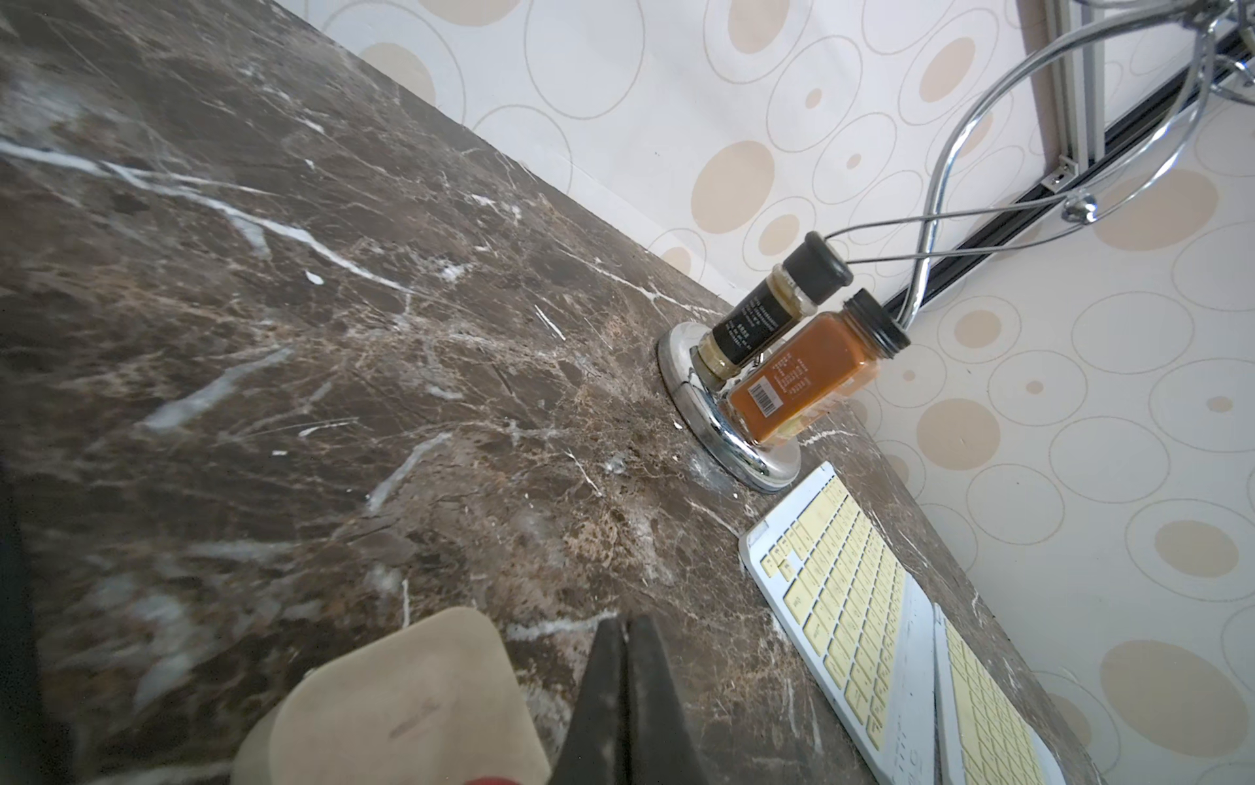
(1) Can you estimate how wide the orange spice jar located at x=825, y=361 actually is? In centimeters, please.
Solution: 4.5 centimeters.
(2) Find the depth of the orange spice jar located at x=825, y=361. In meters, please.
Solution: 0.265 meters.
